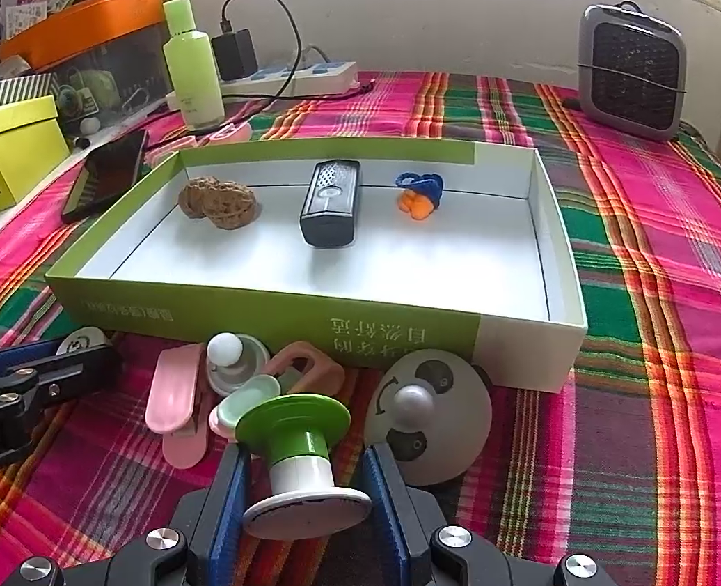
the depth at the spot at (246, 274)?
8.4 in
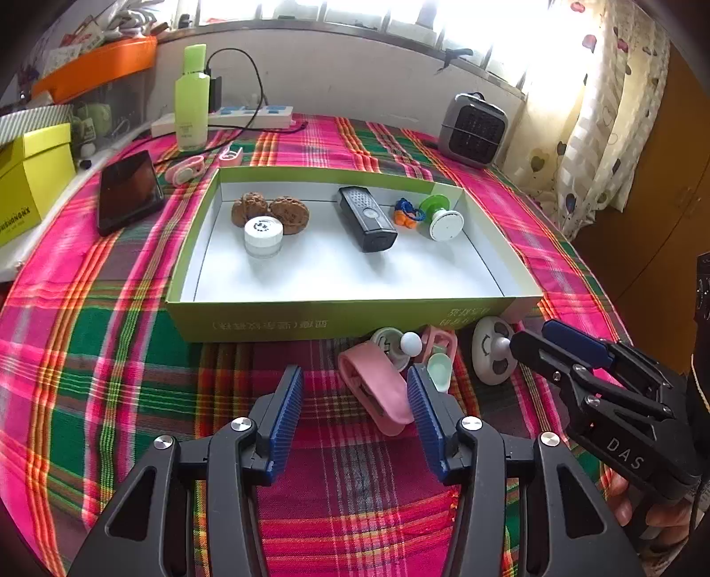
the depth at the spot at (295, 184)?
8.6 in
